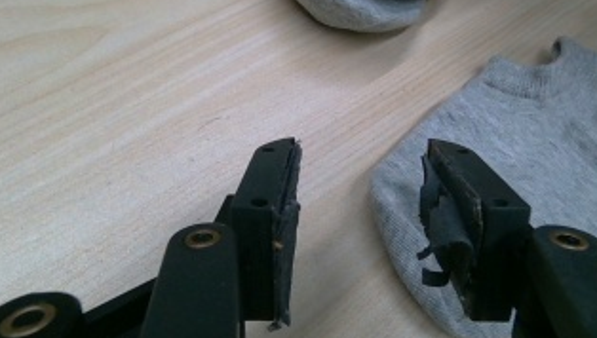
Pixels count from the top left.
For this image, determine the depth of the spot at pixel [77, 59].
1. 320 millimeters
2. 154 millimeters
2. 154 millimeters
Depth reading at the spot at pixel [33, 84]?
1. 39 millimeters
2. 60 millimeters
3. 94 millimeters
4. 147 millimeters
4. 147 millimeters
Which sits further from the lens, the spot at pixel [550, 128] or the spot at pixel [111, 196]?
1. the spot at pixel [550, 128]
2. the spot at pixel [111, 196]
1. the spot at pixel [550, 128]
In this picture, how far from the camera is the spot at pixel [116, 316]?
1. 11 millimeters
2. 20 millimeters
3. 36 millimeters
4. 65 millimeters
4. 65 millimeters
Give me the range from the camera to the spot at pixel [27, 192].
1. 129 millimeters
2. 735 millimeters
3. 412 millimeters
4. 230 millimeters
1. 129 millimeters
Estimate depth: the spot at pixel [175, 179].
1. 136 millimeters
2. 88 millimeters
1. 136 millimeters
